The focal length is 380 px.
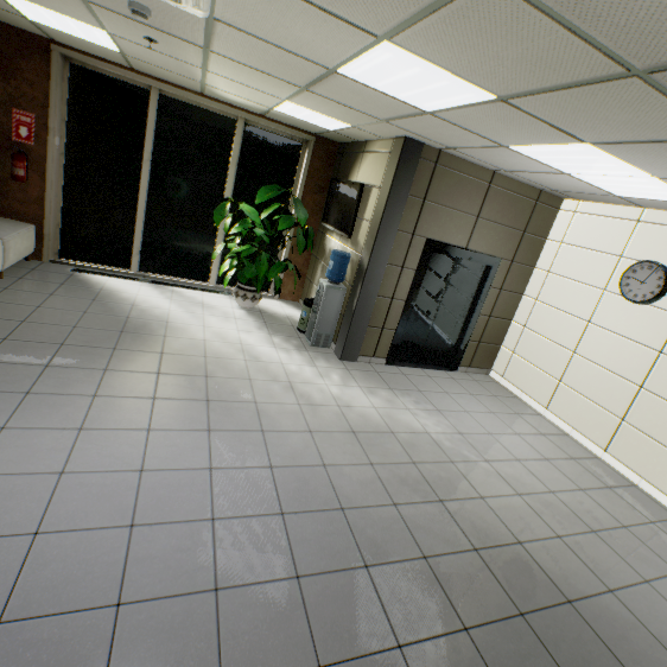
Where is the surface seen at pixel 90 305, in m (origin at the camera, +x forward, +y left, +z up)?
(5.42, 3.37, 0.40)

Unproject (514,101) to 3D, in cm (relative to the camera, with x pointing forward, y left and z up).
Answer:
(262, -131, 168)

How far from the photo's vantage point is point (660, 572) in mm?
3384

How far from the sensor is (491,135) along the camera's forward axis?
3654mm

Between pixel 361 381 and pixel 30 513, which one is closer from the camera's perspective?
pixel 30 513

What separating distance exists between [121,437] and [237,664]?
1.95 metres

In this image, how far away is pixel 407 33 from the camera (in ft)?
6.92

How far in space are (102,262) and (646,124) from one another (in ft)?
25.3

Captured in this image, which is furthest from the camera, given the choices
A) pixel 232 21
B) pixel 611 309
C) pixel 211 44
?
pixel 611 309

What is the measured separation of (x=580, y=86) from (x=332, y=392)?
3.84 metres

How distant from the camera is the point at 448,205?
5429mm

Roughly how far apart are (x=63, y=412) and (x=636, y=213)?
7066 mm

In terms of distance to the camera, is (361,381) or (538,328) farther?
(538,328)

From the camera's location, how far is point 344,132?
587cm

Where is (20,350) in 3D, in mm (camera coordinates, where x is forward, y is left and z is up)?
(4015, 3187, -165)

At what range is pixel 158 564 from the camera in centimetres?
238

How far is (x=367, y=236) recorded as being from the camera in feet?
18.1

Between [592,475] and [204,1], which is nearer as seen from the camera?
[204,1]

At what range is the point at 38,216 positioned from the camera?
624 centimetres

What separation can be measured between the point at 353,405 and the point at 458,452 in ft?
4.38

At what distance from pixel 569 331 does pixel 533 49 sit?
16.0ft

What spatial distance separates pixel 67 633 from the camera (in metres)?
1.97

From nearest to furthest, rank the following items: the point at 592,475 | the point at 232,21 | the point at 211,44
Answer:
1. the point at 232,21
2. the point at 211,44
3. the point at 592,475
